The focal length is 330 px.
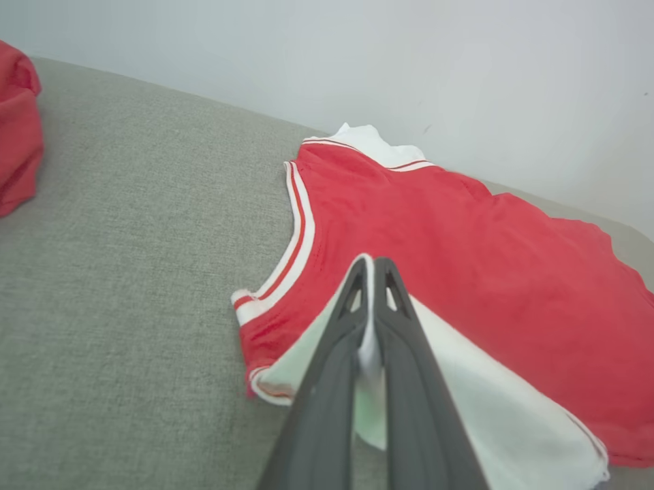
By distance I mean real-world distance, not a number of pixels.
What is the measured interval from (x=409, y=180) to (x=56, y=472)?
1.022ft

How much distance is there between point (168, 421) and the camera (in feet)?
0.468

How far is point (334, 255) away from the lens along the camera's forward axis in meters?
0.227

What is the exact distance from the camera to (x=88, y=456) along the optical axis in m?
0.129

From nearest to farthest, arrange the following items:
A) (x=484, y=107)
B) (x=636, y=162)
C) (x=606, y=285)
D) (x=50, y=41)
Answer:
(x=606, y=285), (x=50, y=41), (x=484, y=107), (x=636, y=162)

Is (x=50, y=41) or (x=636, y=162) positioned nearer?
(x=50, y=41)

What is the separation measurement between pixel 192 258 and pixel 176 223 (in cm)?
3.0

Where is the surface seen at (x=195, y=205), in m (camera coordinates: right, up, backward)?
(-0.086, 0.026, -0.232)

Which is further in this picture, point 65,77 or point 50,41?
point 50,41

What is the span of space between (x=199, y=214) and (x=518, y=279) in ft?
0.835

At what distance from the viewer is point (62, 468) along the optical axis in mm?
124

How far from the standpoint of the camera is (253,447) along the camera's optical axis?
143mm

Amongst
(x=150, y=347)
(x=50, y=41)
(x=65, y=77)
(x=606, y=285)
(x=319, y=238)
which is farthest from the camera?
(x=50, y=41)

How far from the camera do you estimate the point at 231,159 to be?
287 mm

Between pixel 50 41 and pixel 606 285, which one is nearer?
pixel 606 285

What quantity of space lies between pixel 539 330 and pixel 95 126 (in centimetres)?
37.4

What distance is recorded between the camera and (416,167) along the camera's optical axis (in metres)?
0.350

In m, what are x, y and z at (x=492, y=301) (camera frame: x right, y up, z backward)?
(0.127, -0.043, -0.239)

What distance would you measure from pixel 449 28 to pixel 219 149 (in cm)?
41.1

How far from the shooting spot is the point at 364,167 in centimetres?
31.3

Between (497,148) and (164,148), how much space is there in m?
0.577

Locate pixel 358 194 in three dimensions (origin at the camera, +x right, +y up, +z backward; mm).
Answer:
(28, 44, -288)

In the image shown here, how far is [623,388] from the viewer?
212 mm
